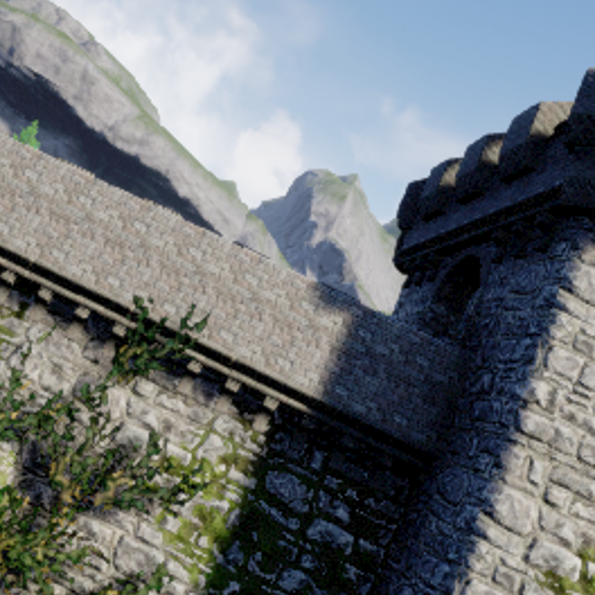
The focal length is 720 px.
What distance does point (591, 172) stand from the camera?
55.5ft

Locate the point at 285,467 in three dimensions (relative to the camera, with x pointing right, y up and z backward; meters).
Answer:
(-0.47, -3.97, -18.07)

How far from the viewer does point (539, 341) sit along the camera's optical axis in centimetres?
1676

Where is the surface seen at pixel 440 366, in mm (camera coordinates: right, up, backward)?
(3199, -1528, -18717)

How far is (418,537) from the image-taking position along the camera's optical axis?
17662 millimetres

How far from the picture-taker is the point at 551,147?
61.9 ft

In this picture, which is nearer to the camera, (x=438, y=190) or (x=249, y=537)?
(x=249, y=537)

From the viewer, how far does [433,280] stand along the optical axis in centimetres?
2367

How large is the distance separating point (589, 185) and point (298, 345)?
23.5ft

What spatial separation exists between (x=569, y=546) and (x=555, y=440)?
2.00 metres

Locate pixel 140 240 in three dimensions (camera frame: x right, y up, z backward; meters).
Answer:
(-3.87, 1.43, -17.21)

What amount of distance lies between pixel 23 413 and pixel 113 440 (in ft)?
7.39

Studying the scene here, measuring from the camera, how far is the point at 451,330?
23.1 m

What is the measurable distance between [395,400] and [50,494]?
844 centimetres

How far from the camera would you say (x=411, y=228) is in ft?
87.0

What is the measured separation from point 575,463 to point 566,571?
2.06 metres

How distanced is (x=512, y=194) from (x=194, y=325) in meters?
8.86

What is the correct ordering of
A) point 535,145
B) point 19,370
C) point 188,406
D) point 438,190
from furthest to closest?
point 438,190, point 535,145, point 188,406, point 19,370

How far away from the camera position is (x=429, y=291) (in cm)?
2371

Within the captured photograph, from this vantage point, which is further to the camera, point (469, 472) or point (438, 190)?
point (438, 190)

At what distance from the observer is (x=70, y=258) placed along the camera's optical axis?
16.8 metres

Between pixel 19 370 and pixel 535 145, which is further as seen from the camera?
pixel 535 145

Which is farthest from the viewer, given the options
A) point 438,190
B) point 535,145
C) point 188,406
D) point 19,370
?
point 438,190
